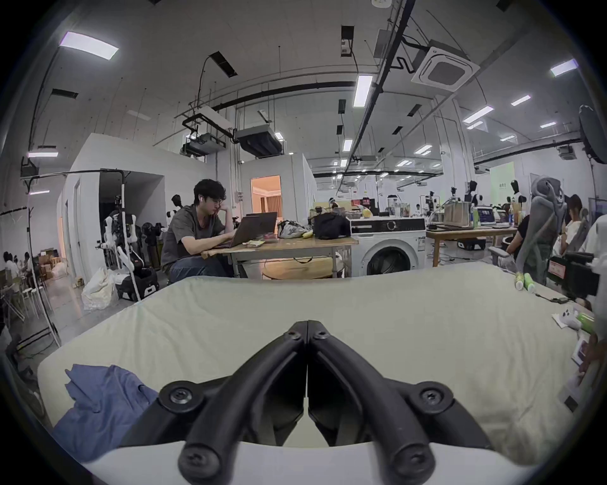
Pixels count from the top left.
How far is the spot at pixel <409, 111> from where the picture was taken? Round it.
5.3 m
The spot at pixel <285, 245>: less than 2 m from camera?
yes
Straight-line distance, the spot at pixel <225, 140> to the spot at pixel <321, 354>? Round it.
6.6 m
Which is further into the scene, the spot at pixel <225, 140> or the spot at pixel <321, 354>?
the spot at pixel <225, 140>
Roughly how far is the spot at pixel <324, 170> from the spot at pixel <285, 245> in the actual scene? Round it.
7.2 m
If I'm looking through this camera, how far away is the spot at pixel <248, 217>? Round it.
1.1 m
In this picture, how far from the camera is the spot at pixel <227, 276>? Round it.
1.2 m
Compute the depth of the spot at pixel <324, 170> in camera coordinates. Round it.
7.5 m
